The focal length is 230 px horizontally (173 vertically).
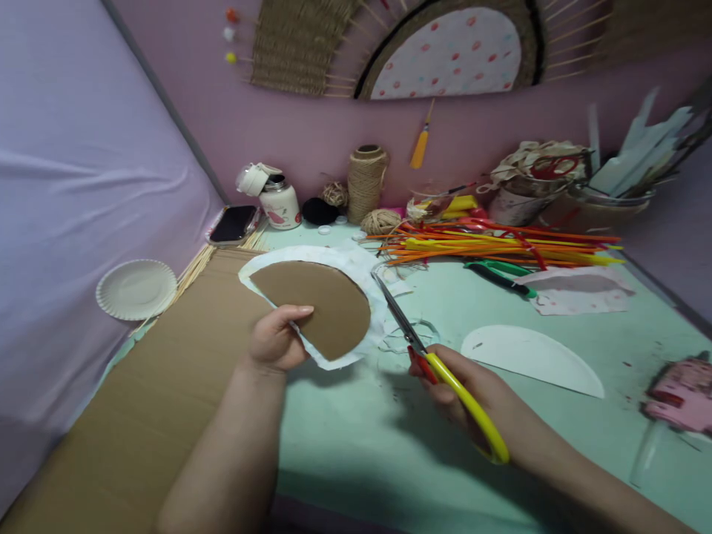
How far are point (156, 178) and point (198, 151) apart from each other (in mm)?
147

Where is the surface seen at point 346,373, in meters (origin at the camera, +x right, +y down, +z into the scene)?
(-0.015, 0.190, 0.319)

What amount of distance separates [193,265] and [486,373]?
20.18 inches

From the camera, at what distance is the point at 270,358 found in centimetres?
22.1

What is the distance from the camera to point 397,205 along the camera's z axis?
21.96 inches

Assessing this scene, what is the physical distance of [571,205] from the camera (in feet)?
1.465

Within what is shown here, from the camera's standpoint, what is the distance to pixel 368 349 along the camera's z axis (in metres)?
0.239

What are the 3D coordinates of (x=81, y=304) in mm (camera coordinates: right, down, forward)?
(-369, 69, 241)

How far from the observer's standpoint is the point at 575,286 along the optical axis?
16.94 inches

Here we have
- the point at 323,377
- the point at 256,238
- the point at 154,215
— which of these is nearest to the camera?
the point at 323,377

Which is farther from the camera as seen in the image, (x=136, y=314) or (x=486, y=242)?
(x=486, y=242)

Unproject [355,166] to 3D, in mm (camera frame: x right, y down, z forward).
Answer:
(-4, -236, 422)

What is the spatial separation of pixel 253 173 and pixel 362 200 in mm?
227

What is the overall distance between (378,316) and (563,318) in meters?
0.319

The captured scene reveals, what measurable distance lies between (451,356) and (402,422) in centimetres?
13.9

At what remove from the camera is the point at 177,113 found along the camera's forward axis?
361 millimetres

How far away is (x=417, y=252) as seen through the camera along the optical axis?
1.529 ft

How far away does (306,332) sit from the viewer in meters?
0.238

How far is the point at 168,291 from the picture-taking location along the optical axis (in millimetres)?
377

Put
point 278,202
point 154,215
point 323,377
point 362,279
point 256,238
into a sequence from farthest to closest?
point 256,238
point 278,202
point 154,215
point 323,377
point 362,279

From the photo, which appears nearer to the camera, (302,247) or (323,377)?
(302,247)

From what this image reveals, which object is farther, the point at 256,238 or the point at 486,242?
the point at 256,238

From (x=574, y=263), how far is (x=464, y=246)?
0.161m
